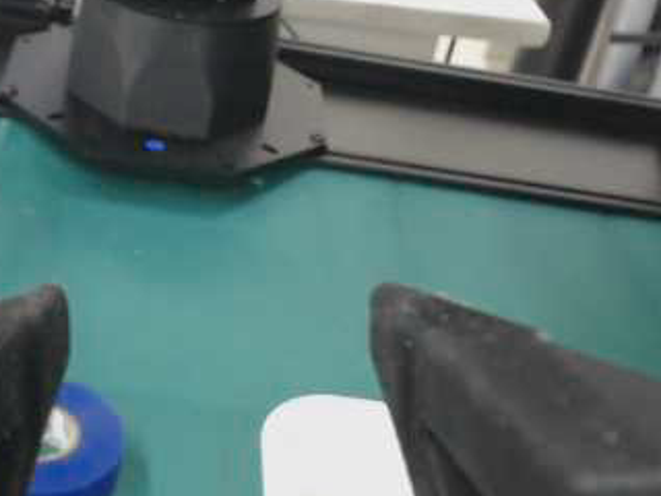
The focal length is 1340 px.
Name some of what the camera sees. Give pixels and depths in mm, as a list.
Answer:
- blue roll [77,453]: 537 mm

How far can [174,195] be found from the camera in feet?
2.549

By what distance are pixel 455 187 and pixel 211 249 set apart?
0.198 m

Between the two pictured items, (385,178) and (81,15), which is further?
(385,178)

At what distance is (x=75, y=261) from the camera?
2.272ft

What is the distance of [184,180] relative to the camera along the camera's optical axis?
30.55 inches

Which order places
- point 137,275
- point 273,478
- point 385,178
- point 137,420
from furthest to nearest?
1. point 385,178
2. point 137,275
3. point 137,420
4. point 273,478

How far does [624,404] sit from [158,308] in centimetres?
57.9

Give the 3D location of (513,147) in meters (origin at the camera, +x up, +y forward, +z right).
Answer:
(0.069, 0.936, 0.125)

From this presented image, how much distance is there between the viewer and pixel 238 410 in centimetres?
61.6

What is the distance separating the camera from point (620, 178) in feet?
3.042

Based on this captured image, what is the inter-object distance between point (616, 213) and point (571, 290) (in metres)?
0.121

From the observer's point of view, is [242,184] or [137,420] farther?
[242,184]

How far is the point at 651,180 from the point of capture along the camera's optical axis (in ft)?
3.064

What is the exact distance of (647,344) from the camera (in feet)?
2.439

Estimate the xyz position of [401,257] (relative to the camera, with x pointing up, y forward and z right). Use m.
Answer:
(-0.005, 0.770, 0.040)

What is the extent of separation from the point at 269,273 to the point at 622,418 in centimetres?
62.6

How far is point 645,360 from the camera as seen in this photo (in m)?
0.728
